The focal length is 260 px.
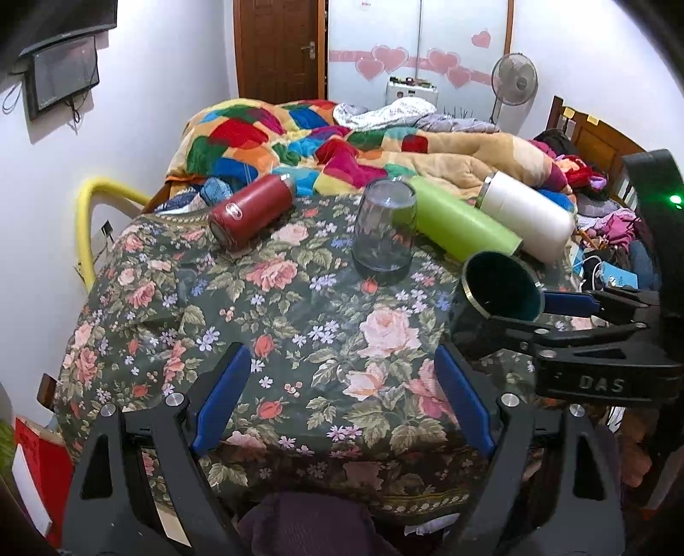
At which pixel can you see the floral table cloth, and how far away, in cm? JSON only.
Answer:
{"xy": [240, 325], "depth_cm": 24.1}

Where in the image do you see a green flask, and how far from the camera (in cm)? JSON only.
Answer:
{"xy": [462, 225], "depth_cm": 26.2}

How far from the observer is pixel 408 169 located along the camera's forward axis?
633 mm

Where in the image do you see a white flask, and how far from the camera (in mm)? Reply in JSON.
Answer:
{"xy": [528, 216], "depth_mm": 263}

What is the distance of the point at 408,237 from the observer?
0.27 metres

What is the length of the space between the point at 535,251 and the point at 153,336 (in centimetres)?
51.0

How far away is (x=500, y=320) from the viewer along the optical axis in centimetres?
14.0

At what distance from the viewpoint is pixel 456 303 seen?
0.592ft

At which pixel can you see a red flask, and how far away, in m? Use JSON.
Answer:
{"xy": [252, 212], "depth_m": 0.292}

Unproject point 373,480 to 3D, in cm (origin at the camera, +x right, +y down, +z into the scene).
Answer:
(3.7, 24.8, 24.6)

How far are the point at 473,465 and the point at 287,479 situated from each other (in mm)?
235

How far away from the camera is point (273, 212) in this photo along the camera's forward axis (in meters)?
0.32

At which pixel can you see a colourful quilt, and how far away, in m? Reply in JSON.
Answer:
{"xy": [299, 137], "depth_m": 0.791}

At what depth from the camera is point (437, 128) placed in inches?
27.71

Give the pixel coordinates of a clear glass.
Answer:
(385,233)

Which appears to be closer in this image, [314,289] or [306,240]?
[314,289]

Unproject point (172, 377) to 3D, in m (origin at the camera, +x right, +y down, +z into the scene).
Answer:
(-0.164, 0.097, 0.200)

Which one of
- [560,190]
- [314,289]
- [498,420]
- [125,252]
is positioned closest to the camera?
[498,420]

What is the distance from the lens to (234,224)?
0.903ft

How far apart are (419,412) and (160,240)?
0.54 meters

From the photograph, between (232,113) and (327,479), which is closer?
(327,479)

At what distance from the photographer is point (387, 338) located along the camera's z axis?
0.764ft

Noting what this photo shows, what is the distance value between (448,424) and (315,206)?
0.32 meters
